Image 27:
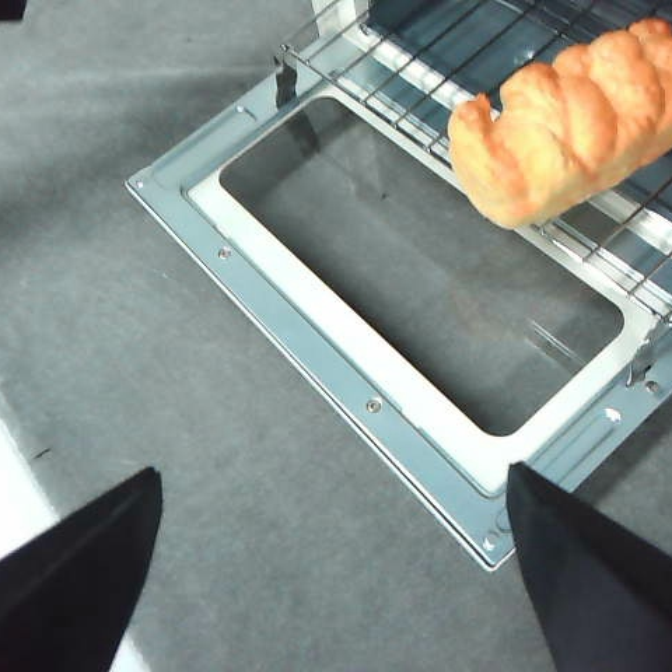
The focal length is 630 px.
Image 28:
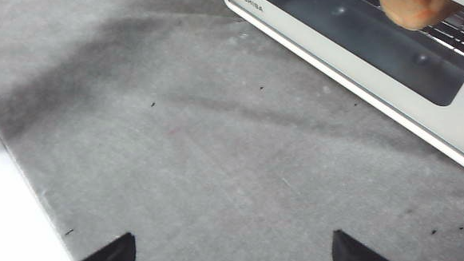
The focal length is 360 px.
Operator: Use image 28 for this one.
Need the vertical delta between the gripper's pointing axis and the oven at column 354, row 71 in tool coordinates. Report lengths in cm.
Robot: Up: 2.5 cm
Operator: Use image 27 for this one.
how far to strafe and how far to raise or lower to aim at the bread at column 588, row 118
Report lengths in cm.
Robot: Right: 9.7 cm and up: 6.1 cm
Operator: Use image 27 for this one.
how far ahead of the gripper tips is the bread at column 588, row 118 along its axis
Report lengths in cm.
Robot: 15.2 cm
